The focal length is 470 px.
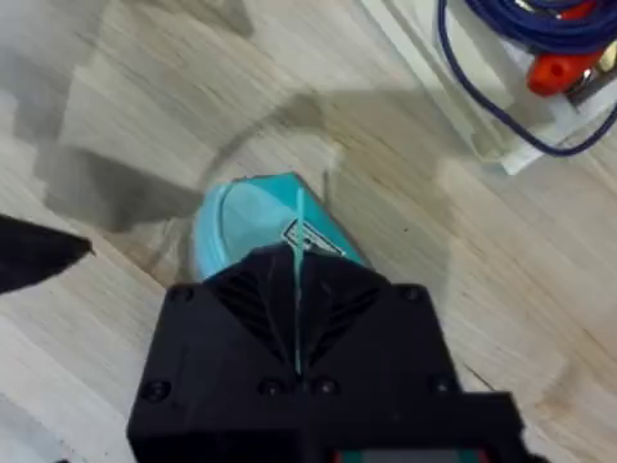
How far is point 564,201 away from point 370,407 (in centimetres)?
22.8

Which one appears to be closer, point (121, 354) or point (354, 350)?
point (354, 350)

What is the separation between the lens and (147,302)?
12.14 inches

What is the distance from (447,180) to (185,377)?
0.21 metres

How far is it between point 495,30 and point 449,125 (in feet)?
0.21

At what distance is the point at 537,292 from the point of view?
29.5 cm

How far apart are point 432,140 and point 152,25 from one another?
18.3 cm

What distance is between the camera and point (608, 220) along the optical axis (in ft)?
0.94

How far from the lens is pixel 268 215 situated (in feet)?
0.82

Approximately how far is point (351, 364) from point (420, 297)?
0.128 feet

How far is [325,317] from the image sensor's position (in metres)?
0.15

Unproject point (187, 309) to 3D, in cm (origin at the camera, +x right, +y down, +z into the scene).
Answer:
(-3.8, 2.4, 14.6)

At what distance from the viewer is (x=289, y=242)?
24.3 cm

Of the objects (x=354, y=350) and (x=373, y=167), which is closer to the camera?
(x=354, y=350)

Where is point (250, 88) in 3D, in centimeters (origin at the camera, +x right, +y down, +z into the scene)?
(-3.6, -8.7, 28.3)

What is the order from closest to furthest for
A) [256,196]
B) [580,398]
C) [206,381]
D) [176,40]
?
[206,381] < [256,196] < [176,40] < [580,398]

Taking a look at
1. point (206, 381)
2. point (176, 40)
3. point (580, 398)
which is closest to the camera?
point (206, 381)

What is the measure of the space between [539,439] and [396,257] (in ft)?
0.50

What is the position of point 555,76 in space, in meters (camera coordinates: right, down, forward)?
(0.115, -0.072, 0.221)

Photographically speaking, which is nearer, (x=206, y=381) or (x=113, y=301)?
(x=206, y=381)

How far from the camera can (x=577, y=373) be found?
0.30 meters

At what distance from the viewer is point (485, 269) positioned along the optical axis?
294 mm

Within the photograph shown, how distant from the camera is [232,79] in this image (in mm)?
283
